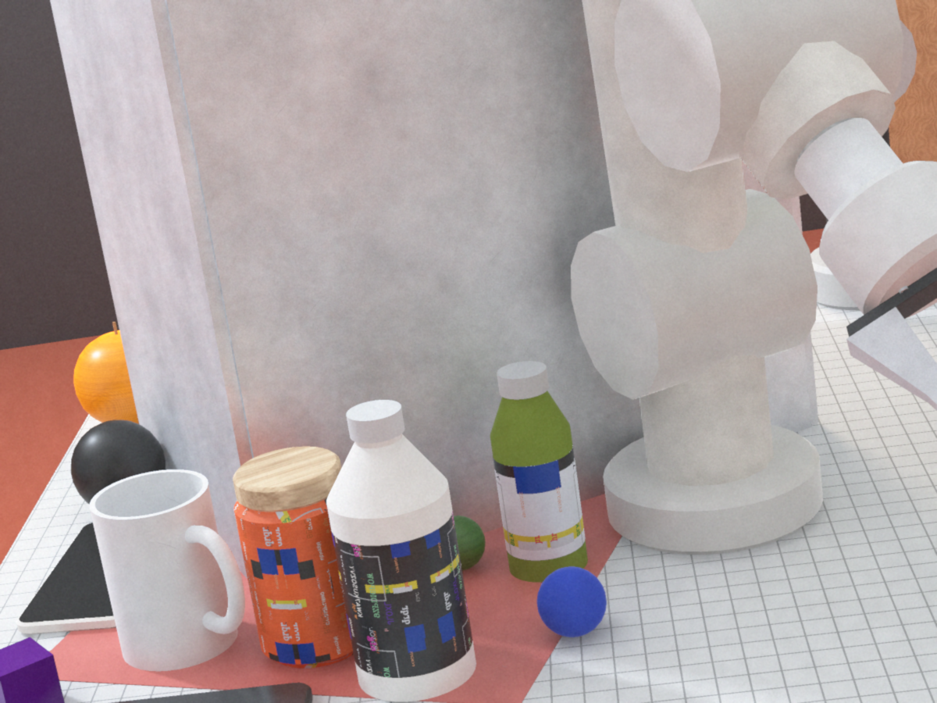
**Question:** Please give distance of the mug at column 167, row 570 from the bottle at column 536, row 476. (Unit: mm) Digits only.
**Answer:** 224

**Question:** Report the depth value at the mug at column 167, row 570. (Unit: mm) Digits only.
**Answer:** 1109

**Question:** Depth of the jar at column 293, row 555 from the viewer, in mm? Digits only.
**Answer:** 1077

